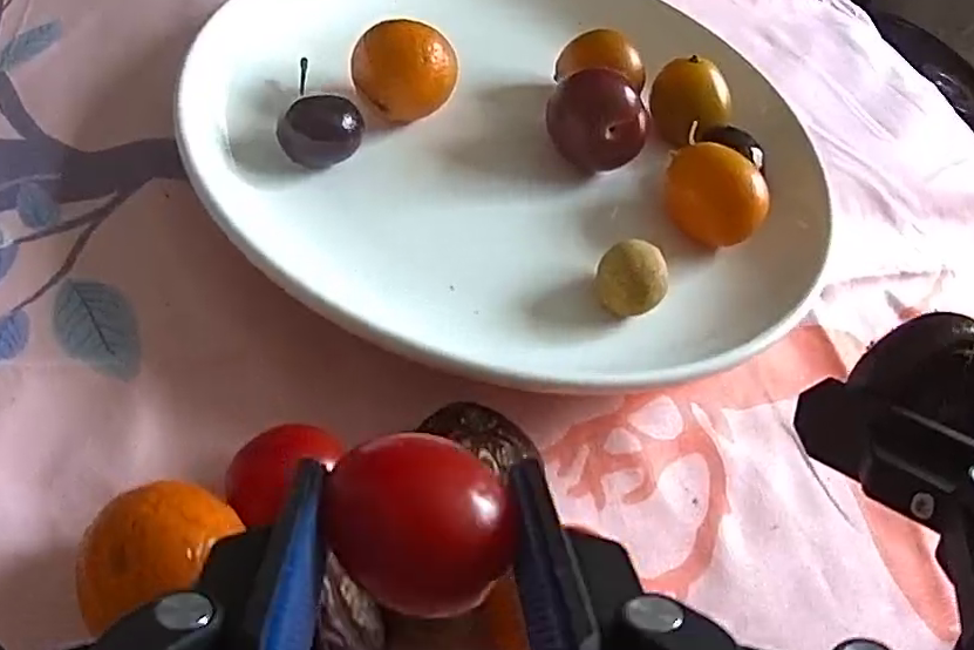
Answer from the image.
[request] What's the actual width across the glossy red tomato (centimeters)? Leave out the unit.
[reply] 3.1
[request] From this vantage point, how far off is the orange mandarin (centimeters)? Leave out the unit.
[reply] 13.7
